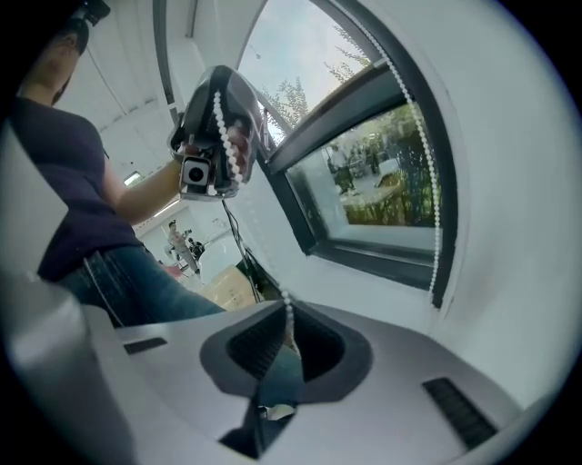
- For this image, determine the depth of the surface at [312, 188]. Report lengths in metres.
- 0.917 m from the camera.
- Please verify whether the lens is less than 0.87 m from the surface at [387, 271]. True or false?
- True
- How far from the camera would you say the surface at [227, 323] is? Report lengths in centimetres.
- The surface at [227, 323] sits about 6.5 cm away.
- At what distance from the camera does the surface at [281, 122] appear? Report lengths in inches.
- About 27.2 in from the camera.
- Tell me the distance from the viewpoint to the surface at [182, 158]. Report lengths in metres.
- It's about 0.135 m away.
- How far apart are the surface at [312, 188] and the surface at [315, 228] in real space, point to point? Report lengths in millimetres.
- I get 281 mm.
